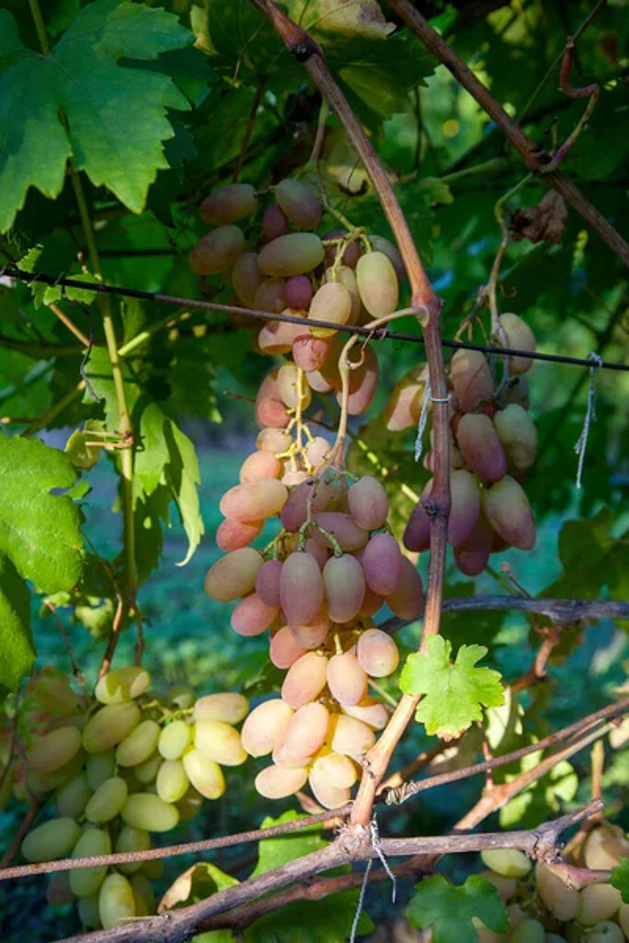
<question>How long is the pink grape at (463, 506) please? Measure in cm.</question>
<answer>3.0</answer>
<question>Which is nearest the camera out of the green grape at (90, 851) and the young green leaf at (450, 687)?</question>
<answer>young green leaf</answer>
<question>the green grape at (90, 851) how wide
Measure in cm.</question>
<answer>1.5</answer>
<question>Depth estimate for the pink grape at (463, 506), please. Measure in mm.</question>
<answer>543</answer>
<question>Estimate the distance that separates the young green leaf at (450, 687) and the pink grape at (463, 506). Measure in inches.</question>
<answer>3.5</answer>
